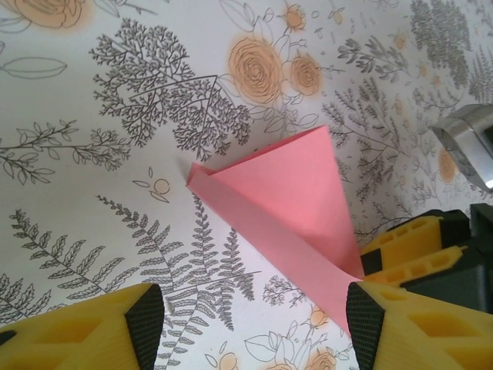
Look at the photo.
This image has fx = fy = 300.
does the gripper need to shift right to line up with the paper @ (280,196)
yes
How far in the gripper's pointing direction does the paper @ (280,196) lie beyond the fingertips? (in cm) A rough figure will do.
Roughly 8 cm ahead of the tips.
